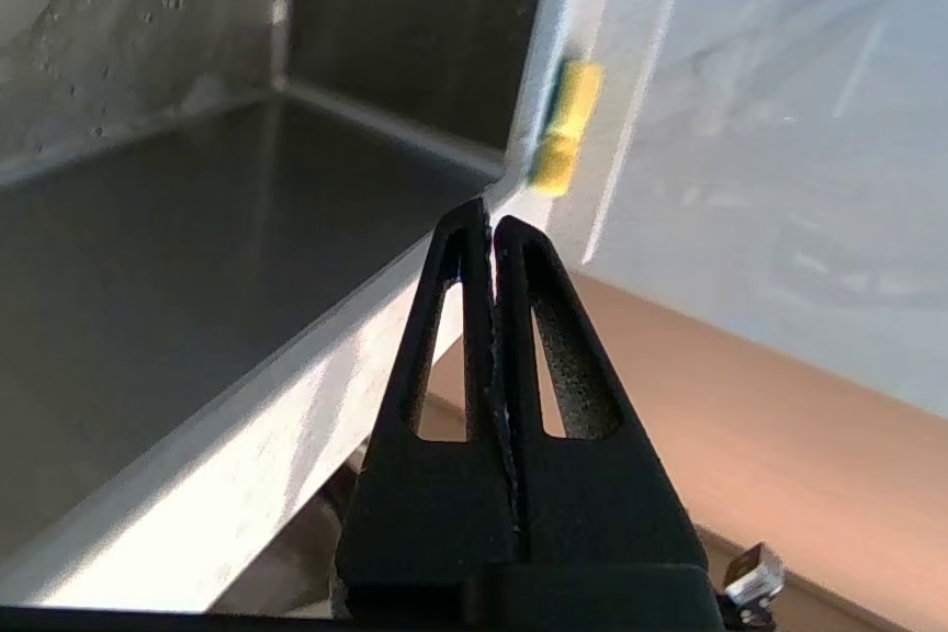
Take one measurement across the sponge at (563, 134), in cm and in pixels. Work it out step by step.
True size ≈ 10.3 cm
Endpoints: (545, 194), (586, 60)
Size in pixels = √((586 − 545)² + (194 − 60)²) = 140 px
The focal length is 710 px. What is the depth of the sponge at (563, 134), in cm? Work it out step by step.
Depth = focal length × true size / size in pixels = 710 × 10.3 / 140 = 52.2 cm
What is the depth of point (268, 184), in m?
0.454
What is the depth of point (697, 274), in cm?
62.5
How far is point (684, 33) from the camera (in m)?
0.556
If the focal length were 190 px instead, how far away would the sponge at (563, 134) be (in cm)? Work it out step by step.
Depth = focal length × true size / size in pixels = 190 × 10.3 / 140 = 14.0 cm
